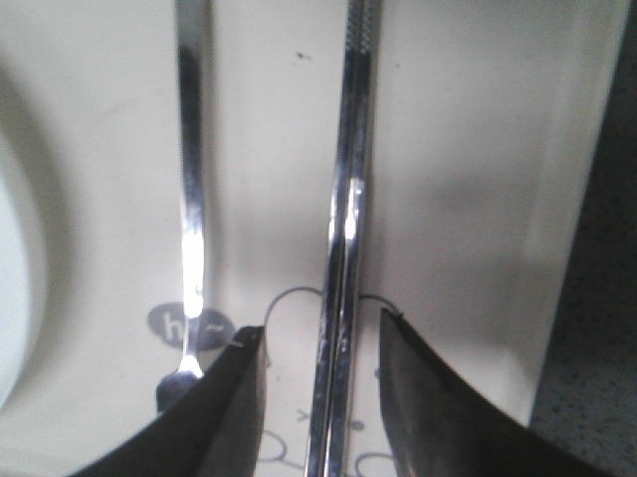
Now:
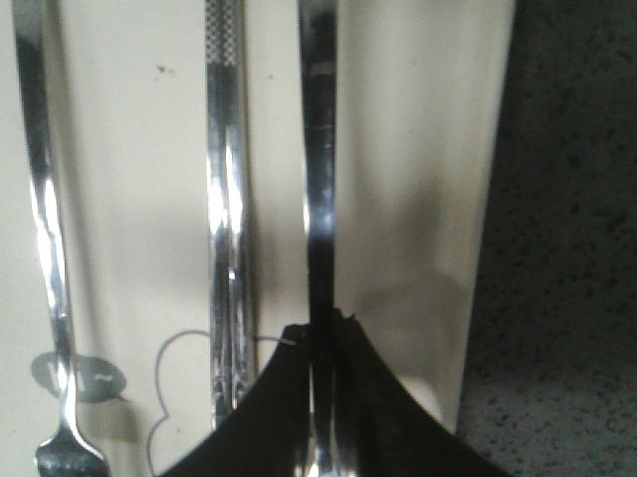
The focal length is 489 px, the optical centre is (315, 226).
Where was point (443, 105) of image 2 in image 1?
[549, 97]
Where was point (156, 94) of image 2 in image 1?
[295, 78]
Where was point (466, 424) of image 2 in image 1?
[542, 383]
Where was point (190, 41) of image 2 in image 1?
[331, 33]
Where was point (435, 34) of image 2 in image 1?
[547, 36]
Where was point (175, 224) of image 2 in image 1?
[298, 191]
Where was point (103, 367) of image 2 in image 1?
[215, 317]
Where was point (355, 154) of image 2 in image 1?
[466, 136]
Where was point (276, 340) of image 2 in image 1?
[378, 299]
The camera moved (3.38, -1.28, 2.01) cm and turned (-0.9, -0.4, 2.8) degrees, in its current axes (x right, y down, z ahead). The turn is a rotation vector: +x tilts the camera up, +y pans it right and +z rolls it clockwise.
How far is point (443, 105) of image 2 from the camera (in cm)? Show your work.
Match in image 1: (549, 97)
Lens distortion: small
Corrected for the turn = (549, 97) rotated by (0.9, 0.4, -2.8) degrees = (547, 77)
Disparity in x = 547 - 443 = 104 px
Pixels from centre = 547 - 315 = 232 px
Depth = (focal length * move right - pixels from centre * move ahead) / disparity = (489 * 3.38 - 232 * 2.01) / 104 = (1652.82 - 466.32) / 104 = 1186.5 / 104 = 11.4 cm
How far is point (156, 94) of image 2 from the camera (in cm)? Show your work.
Match in image 1: (295, 78)
Lens distortion: small
Corrected for the turn = (295, 78) rotated by (0.9, 0.4, -2.8) degrees = (291, 71)
Disparity in x = 291 - 156 = 135 px
Pixels from centre = 291 - 315 = -24 px
Depth = (focal length * move right - pixels from centre * move ahead) / disparity = (489 * 3.38 - (-24) * 2.01) / 135 = (1652.82 - (-48.24)) / 135 = 1701.06 / 135 = 12.6 cm
